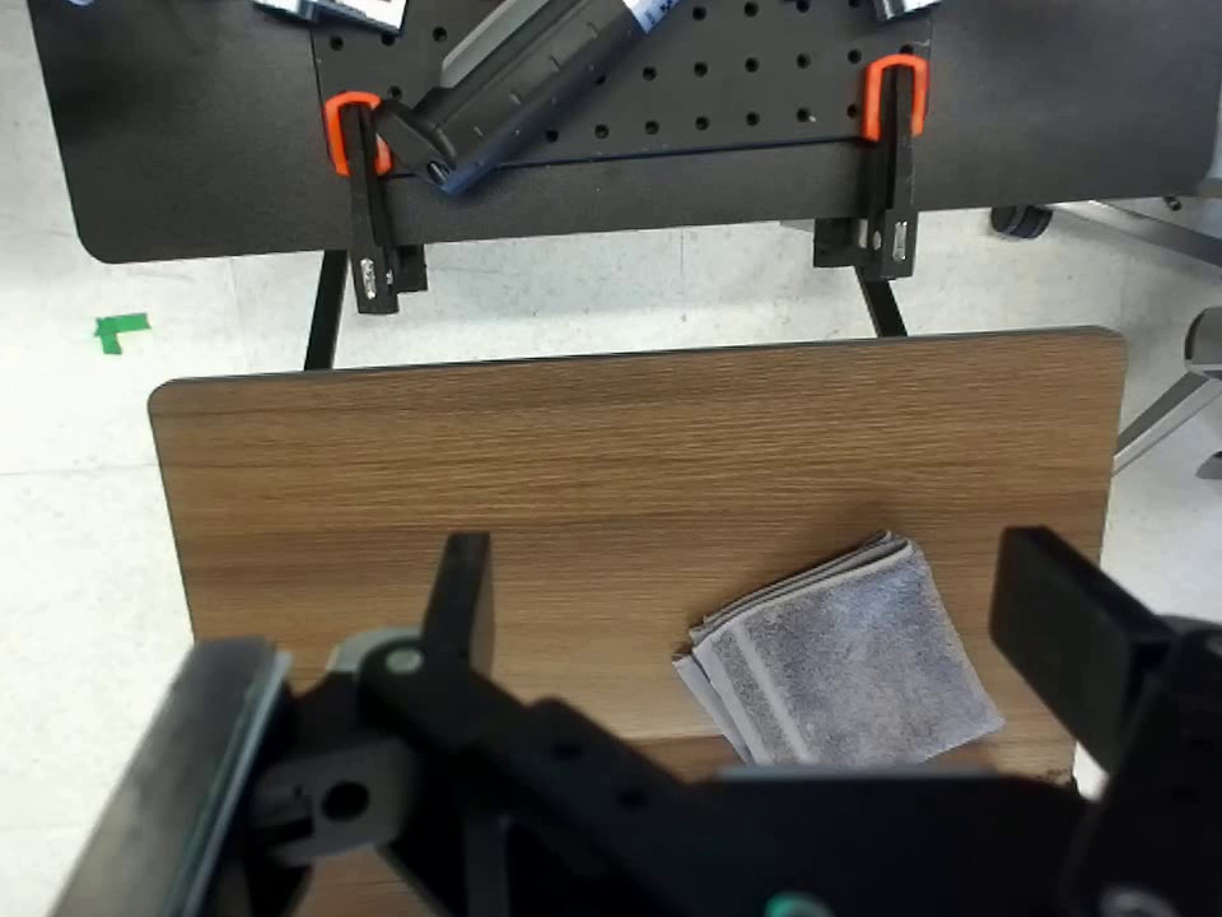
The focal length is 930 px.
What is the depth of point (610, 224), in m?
0.515
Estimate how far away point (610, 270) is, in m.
1.287
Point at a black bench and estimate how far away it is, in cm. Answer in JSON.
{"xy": [196, 142], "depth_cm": 50.0}
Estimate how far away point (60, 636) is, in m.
1.446
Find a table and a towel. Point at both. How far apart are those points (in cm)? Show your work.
Table: at (565, 447), depth ~ 62.8 cm
Towel: at (852, 664), depth ~ 66.7 cm
Offset across the image ~ 25.5 cm
Depth offset = 66.7 - 62.8 = 3.9 cm
Straight-line distance = sqrt(offset across the image**2 + depth offset**2) = sqrt(25.5**2 + 3.9**2) = 25.8 cm
